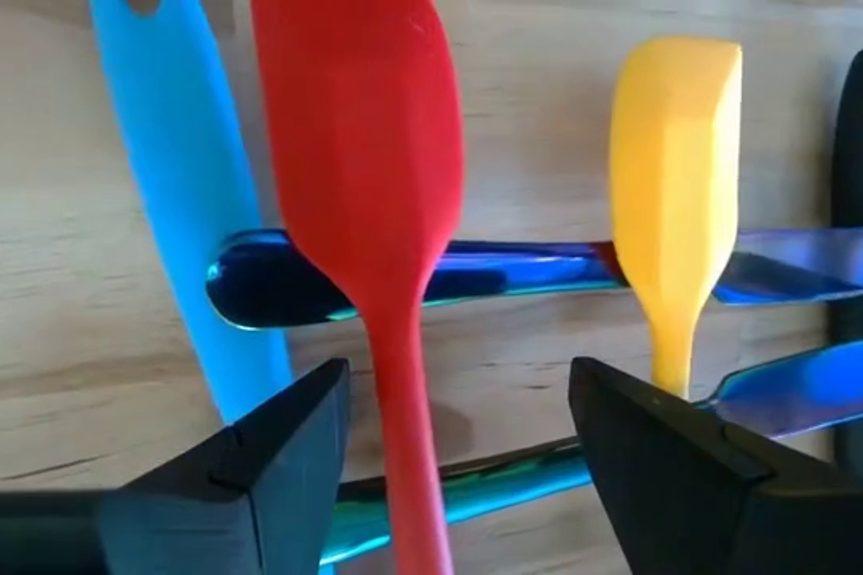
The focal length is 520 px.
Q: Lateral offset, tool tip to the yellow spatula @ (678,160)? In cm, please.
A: Right by 5 centimetres
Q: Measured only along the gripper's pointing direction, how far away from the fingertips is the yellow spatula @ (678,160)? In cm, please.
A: 3 centimetres
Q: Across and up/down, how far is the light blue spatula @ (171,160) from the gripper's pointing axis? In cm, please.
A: Left by 6 centimetres; up by 4 centimetres
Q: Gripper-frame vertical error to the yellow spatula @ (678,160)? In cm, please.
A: Up by 4 centimetres
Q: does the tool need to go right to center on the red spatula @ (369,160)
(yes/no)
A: No
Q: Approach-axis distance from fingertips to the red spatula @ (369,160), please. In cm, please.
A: 1 centimetre
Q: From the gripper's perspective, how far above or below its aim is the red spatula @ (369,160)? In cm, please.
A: Up by 4 centimetres
